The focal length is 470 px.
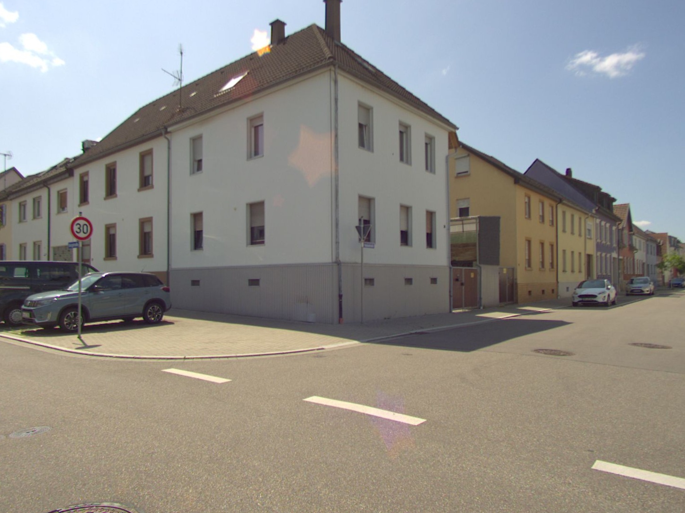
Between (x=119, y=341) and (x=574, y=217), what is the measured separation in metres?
37.0

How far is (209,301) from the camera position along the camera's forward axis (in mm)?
17739

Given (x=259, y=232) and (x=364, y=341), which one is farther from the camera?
(x=259, y=232)

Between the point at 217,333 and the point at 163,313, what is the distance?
291cm

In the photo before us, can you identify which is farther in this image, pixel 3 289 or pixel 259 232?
pixel 259 232

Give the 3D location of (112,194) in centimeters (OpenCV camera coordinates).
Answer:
(-1190, -314, 2346)

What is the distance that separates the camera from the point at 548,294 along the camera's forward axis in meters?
32.5

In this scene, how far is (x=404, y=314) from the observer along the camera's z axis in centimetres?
1749

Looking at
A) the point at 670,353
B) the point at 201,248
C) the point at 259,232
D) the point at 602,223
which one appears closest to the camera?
the point at 670,353

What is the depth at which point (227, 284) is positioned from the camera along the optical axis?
17082 millimetres

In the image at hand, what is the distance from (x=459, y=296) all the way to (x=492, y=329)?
6670 mm

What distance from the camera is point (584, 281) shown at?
4113 cm

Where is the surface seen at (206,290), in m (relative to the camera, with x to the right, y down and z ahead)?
(-5.27, 1.29, 17.88)

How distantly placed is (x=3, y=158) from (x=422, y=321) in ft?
123

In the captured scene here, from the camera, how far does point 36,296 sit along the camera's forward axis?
1216 centimetres

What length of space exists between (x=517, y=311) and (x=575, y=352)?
13495 mm

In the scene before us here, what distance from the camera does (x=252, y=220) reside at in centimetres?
1686

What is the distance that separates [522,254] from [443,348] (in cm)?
1987

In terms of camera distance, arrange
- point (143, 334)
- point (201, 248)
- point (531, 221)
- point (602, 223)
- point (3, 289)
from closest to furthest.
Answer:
1. point (143, 334)
2. point (3, 289)
3. point (201, 248)
4. point (531, 221)
5. point (602, 223)

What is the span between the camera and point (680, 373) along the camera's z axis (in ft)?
26.8

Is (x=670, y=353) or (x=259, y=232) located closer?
(x=670, y=353)

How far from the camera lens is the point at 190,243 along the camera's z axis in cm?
1874

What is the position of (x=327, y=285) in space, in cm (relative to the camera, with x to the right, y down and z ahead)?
(-47, 86, 1432)
